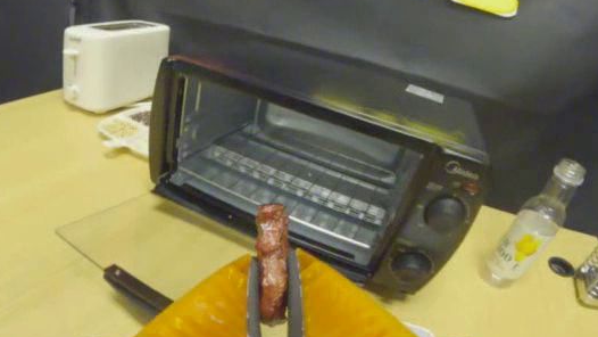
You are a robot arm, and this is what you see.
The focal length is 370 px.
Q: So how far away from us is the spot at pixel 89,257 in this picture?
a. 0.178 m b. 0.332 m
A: b
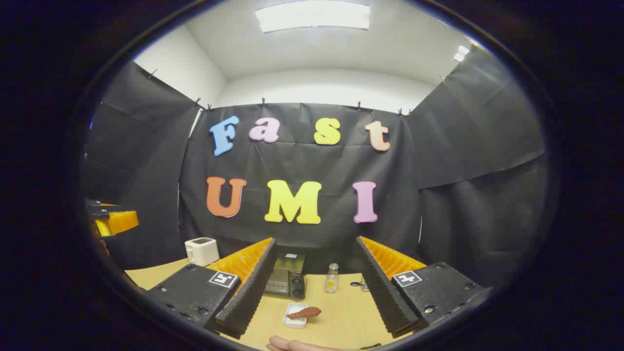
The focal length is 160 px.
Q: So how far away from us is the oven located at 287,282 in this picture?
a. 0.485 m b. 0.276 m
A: a
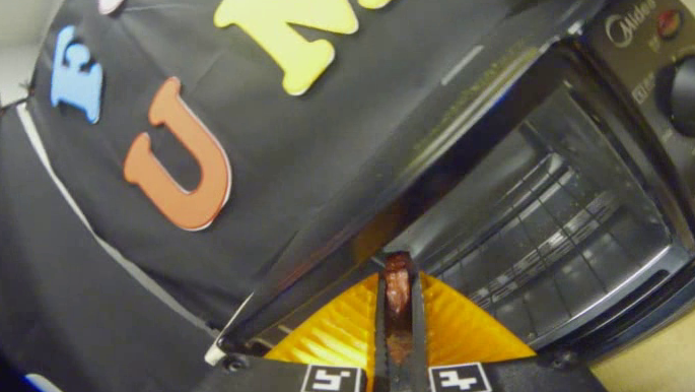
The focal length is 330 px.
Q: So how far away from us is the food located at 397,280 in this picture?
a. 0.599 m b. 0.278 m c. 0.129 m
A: c
